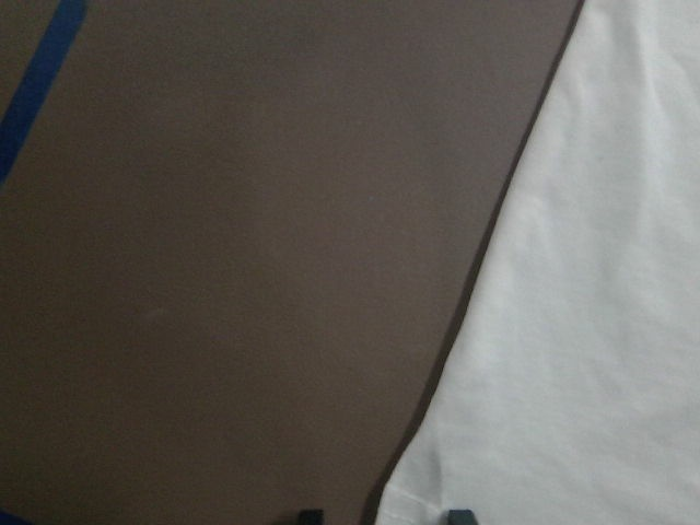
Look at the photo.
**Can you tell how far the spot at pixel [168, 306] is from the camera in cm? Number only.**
16.0

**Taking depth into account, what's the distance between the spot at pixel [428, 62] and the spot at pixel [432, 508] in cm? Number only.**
14.2

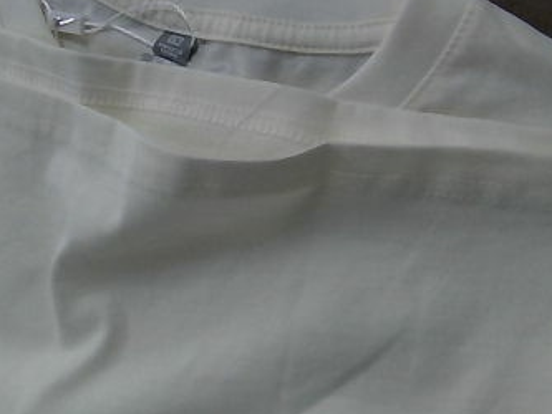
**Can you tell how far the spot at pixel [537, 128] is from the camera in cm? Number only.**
27.3

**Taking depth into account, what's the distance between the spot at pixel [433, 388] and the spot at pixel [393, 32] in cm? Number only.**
12.9

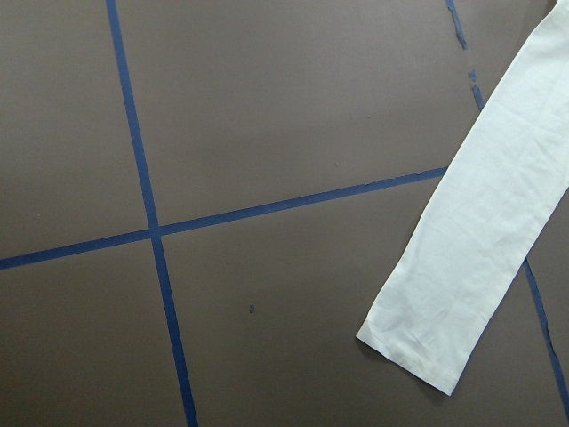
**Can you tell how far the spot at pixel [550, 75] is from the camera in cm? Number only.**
52.1

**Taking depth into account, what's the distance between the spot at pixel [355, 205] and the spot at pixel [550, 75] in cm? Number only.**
31.4

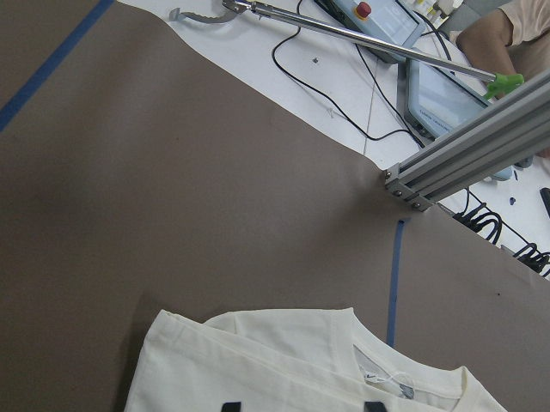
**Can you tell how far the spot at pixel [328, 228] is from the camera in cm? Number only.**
42.8

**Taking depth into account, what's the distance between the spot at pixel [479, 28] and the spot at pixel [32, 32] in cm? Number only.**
113.2

